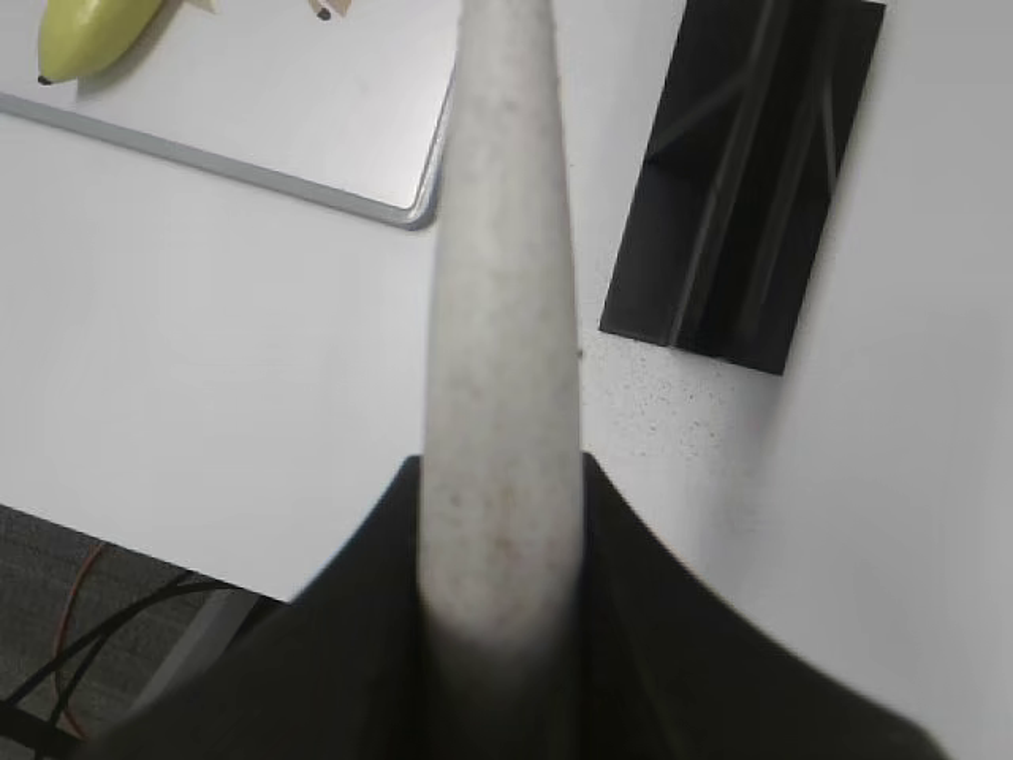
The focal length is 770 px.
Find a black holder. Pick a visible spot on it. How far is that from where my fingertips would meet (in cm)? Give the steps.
Where the fingertips would meet: at (502, 513), depth ≈ 12.1 cm
Black holder: at (765, 83), depth ≈ 20.9 cm
Ahead = object depth - fingertip depth = 20.9 - 12.1 = 8.8 cm
Right of the fingertips ≈ 6.9 cm
Down from the fingertips ≈ -9.7 cm
Total distance = √(ahead² + right² + down²) = √(8.8² + 6.9² + (-9.7)²) = 14.8 cm
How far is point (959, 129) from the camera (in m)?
0.32
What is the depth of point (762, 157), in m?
0.21
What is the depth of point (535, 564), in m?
0.08
